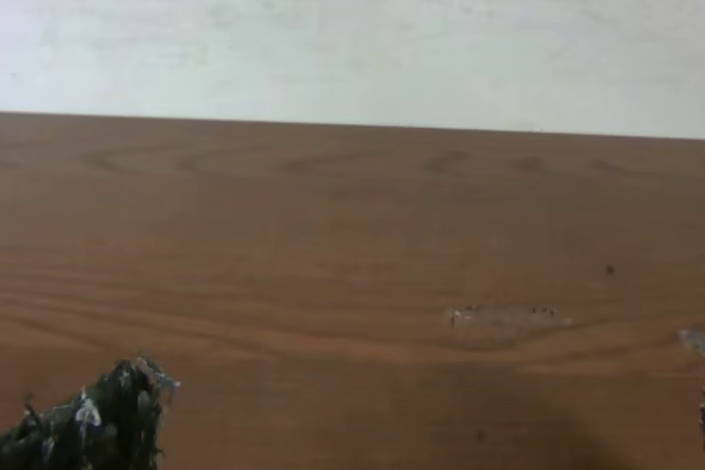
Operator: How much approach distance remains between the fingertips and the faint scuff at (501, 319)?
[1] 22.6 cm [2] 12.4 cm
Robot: 1
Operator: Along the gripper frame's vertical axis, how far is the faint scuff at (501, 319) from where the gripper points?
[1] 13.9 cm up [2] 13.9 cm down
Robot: 2
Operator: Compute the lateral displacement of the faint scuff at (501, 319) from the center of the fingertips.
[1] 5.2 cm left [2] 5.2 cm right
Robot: 2
